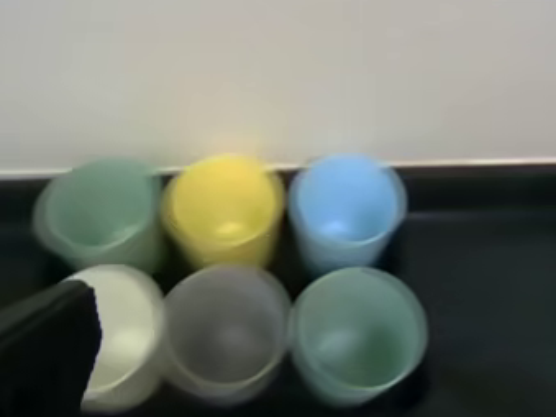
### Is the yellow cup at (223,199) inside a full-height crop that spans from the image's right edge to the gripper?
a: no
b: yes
a

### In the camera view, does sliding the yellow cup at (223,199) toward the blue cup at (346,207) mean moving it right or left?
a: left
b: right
b

